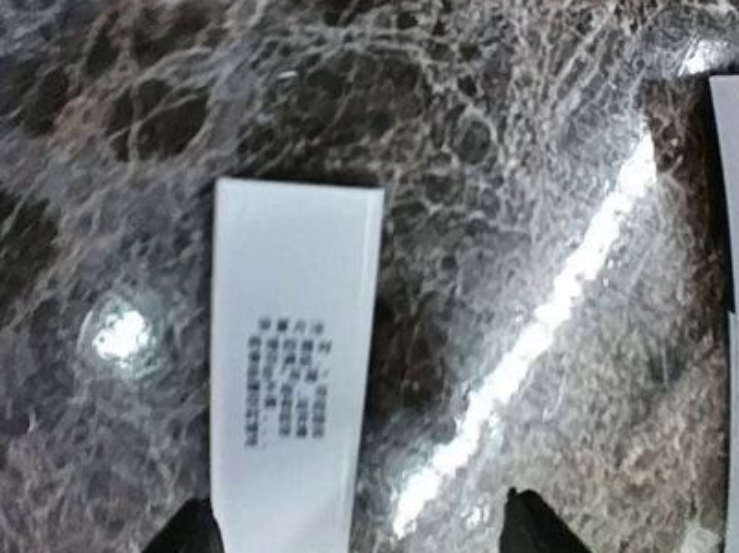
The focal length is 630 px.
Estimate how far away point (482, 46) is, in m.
0.111
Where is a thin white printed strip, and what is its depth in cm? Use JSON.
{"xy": [296, 245], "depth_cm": 10.8}
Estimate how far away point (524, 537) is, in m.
0.079
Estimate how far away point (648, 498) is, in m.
0.126
